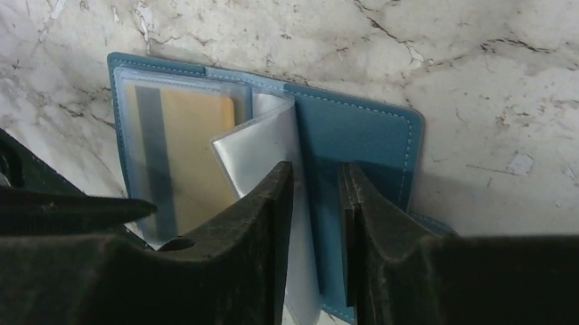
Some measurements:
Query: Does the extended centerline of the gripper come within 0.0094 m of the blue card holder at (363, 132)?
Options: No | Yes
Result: No
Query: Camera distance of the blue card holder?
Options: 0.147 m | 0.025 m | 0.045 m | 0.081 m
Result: 0.147 m
